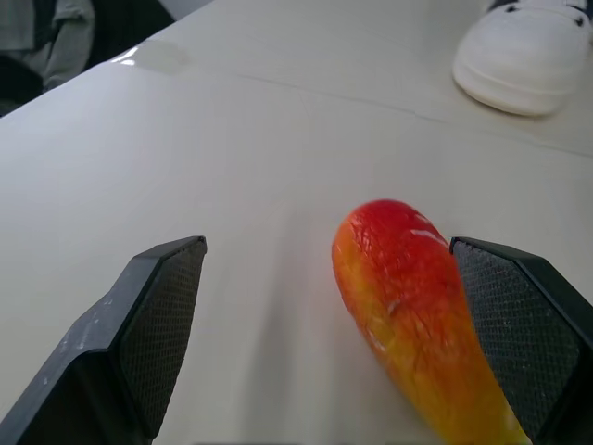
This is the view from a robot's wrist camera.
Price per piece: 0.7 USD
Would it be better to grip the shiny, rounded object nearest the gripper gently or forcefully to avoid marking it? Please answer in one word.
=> Gently
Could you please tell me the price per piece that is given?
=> 0.7 USD
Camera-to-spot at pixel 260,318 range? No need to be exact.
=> 0.16 meters
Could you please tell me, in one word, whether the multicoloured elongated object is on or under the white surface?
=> On
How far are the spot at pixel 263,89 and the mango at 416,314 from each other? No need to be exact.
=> 0.26 meters
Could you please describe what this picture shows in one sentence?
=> A shiny, elongated red, orange and yellow object lies on a white surface between two dark gripper fingers, with a rounded white object in the background.
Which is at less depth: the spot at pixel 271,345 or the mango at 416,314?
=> the mango at 416,314
